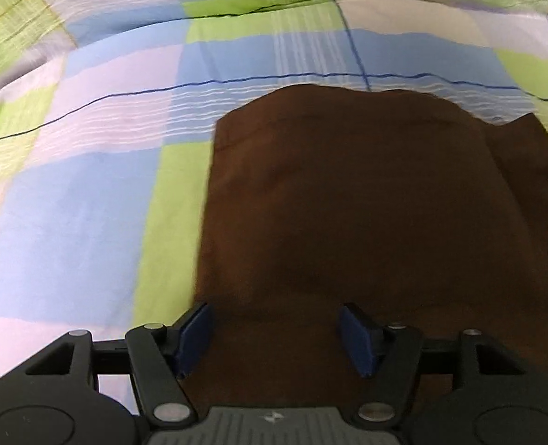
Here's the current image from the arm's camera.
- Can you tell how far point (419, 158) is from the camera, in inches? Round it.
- approximately 8 in
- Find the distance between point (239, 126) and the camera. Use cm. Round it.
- approximately 23 cm
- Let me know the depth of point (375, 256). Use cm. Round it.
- approximately 18 cm
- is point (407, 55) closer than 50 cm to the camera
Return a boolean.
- true
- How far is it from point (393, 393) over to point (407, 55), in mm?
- approximately 316 mm
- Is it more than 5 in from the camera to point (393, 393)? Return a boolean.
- false
